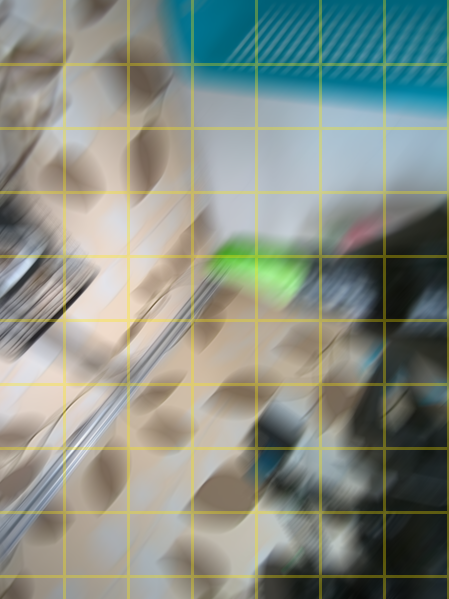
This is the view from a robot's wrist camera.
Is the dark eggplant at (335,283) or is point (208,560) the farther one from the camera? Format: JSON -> {"value": "point (208,560)"}
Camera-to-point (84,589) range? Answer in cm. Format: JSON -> {"value_cm": 49.6}
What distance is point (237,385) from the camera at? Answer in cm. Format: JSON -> {"value_cm": 67.0}
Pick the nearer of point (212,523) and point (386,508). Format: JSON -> {"value": "point (386,508)"}
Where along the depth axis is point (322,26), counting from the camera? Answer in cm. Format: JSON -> {"value_cm": 24.4}
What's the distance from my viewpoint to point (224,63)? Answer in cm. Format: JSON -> {"value_cm": 25.1}
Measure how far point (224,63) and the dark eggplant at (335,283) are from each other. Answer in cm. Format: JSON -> {"value_cm": 30.0}
